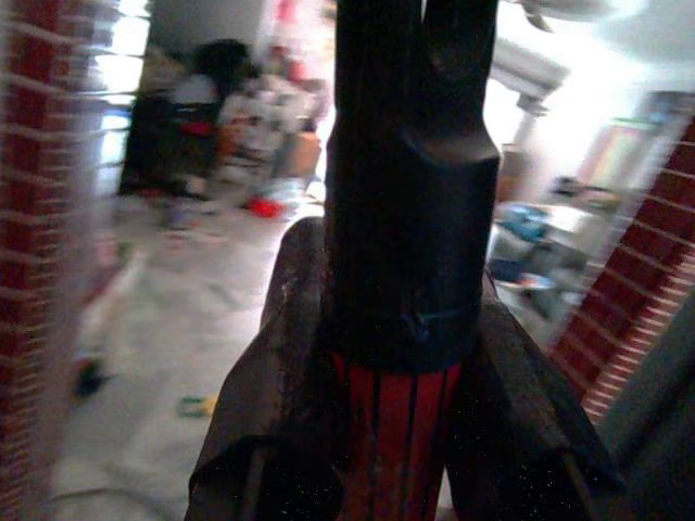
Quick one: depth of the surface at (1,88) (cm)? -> 42.7 cm
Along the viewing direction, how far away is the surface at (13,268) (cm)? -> 49.2 cm
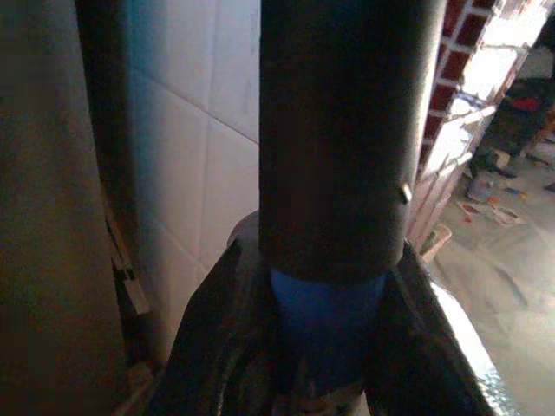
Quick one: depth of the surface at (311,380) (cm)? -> 6.6 cm
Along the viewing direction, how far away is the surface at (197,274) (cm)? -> 51.5 cm
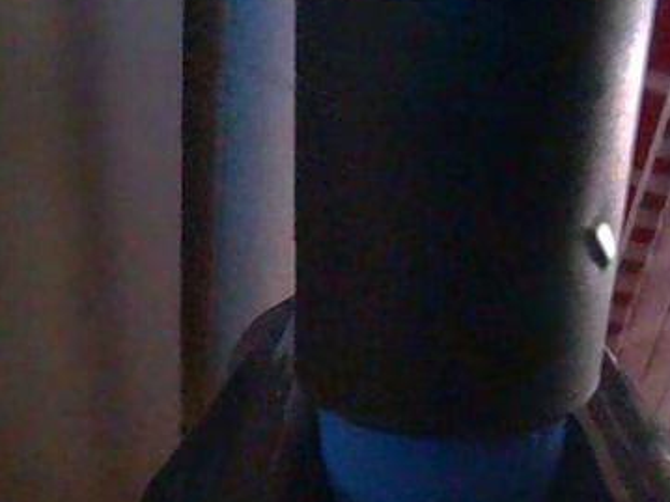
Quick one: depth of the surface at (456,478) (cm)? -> 5.9 cm
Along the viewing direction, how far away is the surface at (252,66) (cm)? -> 63.6 cm
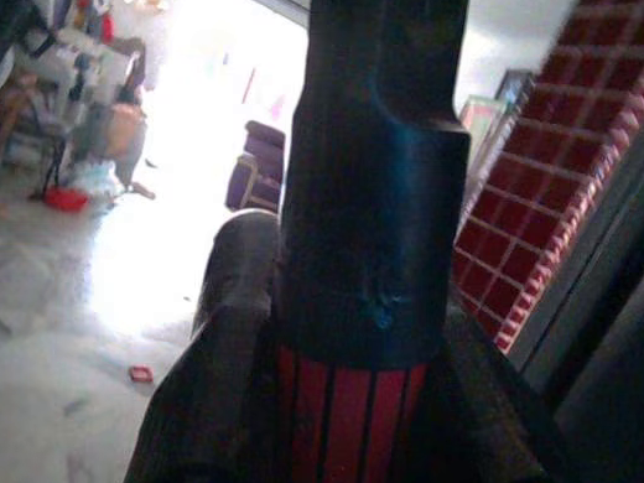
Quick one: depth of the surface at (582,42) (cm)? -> 68.2 cm
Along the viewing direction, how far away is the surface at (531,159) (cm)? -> 69.7 cm
